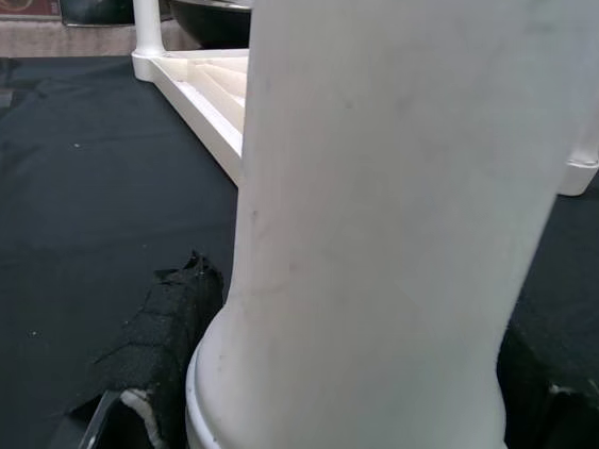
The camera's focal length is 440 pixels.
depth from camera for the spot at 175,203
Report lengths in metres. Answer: 0.351 metres.
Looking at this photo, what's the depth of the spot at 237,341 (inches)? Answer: 2.4 inches.
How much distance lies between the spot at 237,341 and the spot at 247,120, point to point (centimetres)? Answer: 3.2 centimetres.
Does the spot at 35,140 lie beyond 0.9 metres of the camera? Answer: No.
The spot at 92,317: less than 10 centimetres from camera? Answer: No.
